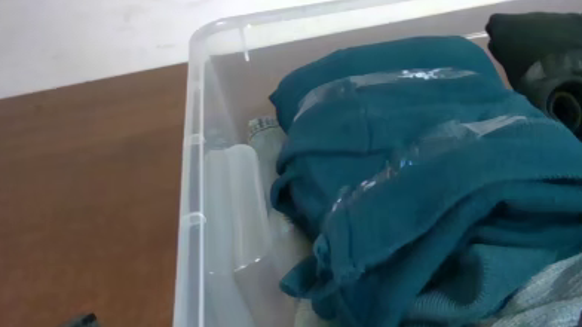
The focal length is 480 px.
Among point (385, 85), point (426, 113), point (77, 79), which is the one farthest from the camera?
point (77, 79)

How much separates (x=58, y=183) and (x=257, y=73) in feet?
0.728

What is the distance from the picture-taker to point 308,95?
10.89 inches

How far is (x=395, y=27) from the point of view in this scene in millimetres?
340

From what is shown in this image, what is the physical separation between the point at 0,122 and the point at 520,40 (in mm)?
526

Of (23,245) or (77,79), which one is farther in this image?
(77,79)

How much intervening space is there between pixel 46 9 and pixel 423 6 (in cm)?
42.2

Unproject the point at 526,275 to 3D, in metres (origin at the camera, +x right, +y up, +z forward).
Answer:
(0.089, -0.042, 0.173)

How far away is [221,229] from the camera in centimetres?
20.2

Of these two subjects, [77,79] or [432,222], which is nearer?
[432,222]

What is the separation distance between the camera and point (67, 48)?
57.9 cm

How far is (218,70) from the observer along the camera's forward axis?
0.324 metres

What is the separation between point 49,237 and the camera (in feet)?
1.261

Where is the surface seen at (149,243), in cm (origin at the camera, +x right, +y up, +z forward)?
(-10.1, -5.7, 36.0)

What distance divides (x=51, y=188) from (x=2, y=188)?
0.159 feet

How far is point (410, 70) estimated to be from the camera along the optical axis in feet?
0.877

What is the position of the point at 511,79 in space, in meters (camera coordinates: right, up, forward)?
(0.133, 0.051, 0.277)

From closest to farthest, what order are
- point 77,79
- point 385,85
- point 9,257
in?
point 385,85 → point 9,257 → point 77,79

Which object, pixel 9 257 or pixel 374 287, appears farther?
pixel 9 257

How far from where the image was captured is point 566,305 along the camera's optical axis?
0.166 m

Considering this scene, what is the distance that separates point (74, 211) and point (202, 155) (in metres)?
0.235

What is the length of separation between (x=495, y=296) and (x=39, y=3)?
557 millimetres

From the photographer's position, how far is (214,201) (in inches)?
8.24
